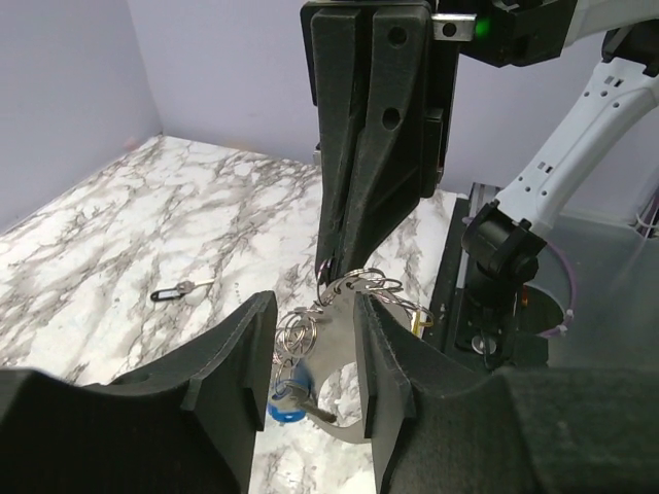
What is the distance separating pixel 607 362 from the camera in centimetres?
50.0

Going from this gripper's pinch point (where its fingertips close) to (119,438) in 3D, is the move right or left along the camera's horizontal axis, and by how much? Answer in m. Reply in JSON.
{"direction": "left", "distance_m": 0.019}

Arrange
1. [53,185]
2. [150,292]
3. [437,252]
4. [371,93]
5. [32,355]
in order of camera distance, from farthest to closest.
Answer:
1. [53,185]
2. [437,252]
3. [150,292]
4. [32,355]
5. [371,93]

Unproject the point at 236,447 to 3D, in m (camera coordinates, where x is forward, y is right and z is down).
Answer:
(0.093, -0.022, 0.045)

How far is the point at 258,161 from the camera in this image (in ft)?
2.849

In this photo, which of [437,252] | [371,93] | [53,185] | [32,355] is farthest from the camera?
[53,185]

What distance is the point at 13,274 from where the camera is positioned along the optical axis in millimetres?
603

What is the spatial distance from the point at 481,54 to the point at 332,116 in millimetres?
151

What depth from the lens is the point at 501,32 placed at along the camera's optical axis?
25.5 cm

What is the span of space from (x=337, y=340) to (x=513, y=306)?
439 mm

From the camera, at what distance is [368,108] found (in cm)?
18.0

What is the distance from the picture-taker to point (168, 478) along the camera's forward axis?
62 mm

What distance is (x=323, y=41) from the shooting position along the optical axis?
0.177 metres

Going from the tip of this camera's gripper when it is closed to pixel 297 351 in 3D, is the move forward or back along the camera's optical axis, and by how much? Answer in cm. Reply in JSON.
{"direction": "forward", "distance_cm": 3.9}

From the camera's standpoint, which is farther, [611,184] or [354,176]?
[611,184]

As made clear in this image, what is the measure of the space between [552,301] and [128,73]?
91.7cm

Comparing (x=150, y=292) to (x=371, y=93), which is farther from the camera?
(x=150, y=292)

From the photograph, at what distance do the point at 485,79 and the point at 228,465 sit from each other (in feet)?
2.422

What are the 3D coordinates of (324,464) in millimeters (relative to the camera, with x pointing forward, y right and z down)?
(408, -8, 216)

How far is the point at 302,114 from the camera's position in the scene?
831mm

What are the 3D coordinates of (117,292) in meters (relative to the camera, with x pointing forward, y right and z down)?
(0.577, -0.309, 0.059)

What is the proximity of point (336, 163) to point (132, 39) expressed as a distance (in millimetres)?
875

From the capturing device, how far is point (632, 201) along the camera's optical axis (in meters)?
0.708

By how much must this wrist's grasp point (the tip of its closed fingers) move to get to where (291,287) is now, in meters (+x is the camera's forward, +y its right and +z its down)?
(0.442, -0.053, 0.033)

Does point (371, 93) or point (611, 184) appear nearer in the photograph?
point (371, 93)

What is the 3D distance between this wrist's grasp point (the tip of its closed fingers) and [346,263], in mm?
42

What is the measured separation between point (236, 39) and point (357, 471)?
76.9 cm
